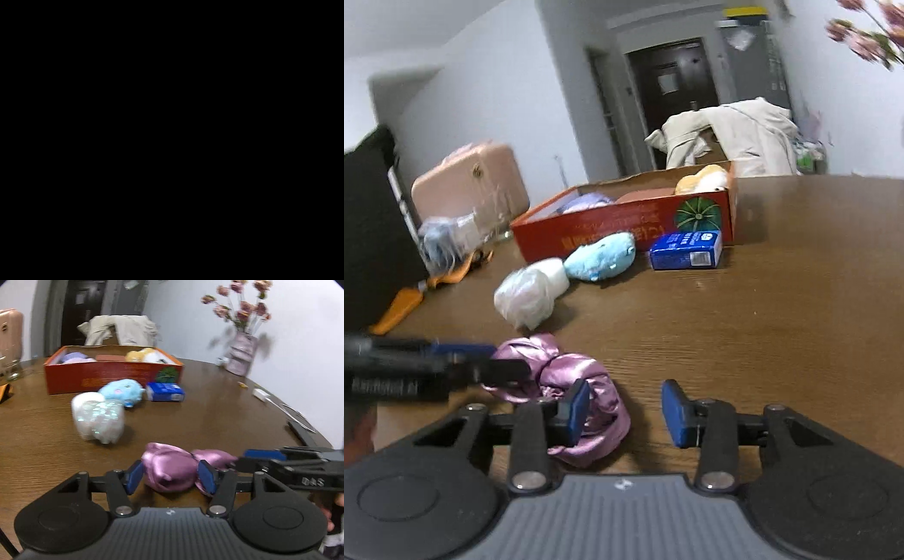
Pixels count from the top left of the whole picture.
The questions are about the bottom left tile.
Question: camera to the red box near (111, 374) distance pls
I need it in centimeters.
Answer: 31.7

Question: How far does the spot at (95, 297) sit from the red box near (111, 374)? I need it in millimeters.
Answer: 4640

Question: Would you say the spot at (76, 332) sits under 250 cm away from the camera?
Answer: No.

